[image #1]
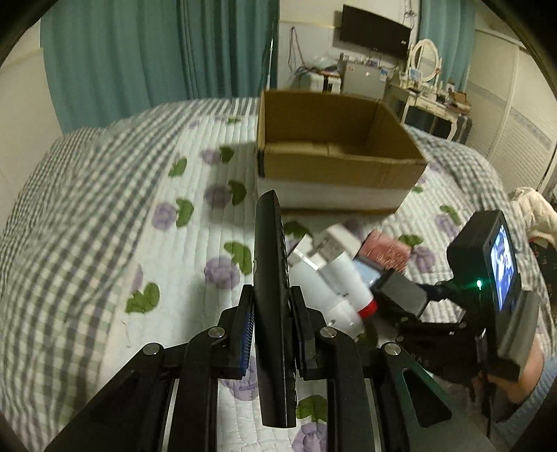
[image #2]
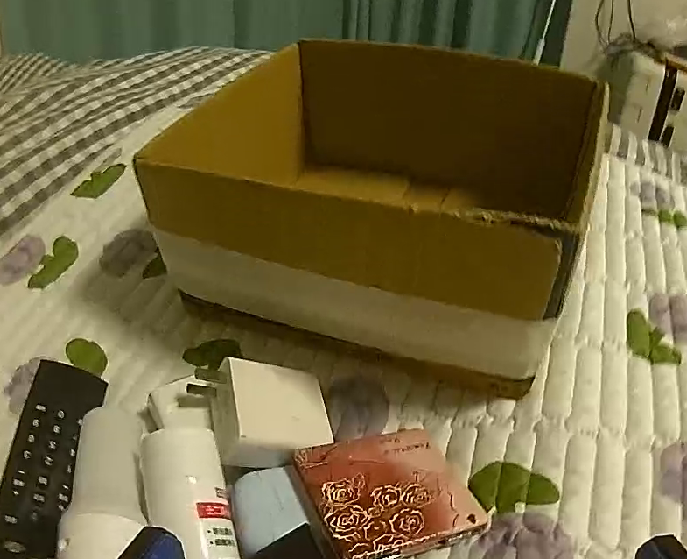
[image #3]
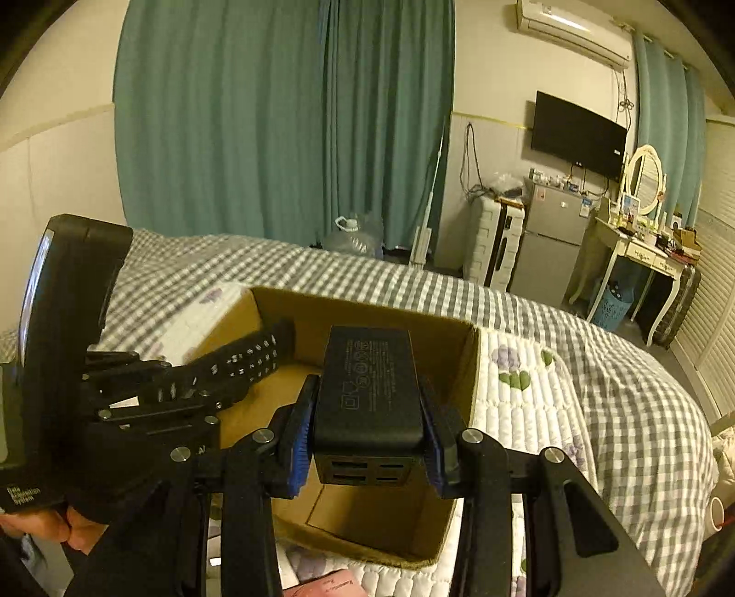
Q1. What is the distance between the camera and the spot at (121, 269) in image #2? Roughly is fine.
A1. 36 cm

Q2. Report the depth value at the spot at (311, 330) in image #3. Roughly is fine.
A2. 29 cm

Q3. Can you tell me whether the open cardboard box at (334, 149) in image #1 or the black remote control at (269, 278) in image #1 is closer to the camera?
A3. The black remote control

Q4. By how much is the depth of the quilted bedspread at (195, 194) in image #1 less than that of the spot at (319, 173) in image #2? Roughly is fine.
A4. 14 cm

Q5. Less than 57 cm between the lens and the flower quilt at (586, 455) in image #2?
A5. Yes

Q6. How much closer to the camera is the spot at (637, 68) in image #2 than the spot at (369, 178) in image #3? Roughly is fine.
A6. 60 cm

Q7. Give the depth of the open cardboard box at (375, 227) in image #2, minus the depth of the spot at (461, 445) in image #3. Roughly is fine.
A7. 15 cm

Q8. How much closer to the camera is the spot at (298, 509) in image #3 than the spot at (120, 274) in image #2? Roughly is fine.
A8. 15 cm

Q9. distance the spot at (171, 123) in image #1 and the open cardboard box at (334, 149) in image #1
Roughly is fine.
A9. 34 cm

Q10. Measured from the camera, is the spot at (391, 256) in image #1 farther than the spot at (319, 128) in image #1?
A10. No

